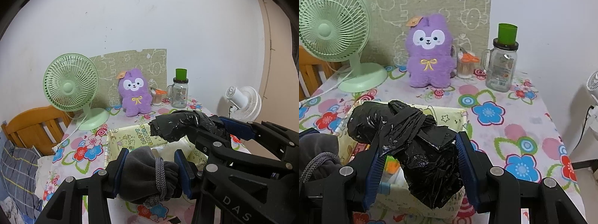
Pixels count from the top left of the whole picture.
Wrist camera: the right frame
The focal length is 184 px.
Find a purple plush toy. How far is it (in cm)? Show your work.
Position in the image: (429, 55)
Edge pixels: (408, 53), (451, 50)
Apparent span = sqrt((451 - 408)^2 + (53 - 50)^2) = 43 px
Real span: about 12.3 cm
Depth = focal length * real span / apparent span = 184 * 12.3 / 43 = 52.6 cm
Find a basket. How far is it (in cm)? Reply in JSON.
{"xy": [453, 121], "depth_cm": 30.1}
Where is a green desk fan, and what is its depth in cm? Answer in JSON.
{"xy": [333, 34], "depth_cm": 39.0}
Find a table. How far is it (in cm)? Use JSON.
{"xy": [521, 124], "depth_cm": 37.9}
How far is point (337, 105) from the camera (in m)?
0.48
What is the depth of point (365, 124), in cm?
12.2
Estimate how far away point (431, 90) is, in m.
0.52
